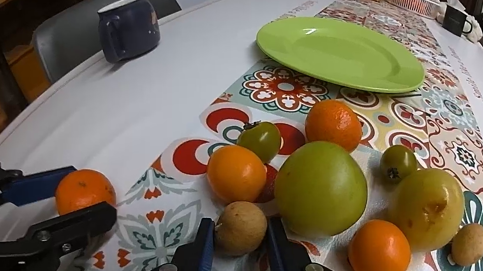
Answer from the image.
A grasp on the small brown round fruit at column 241, row 228 requires a jaw opening of about 0.9 in.
The small brown round fruit at column 241, row 228 has a depth from the camera of 4.1 in.
Seen from the camera, the empty green plate at column 340, row 54 lies at a depth of 10.4 in.
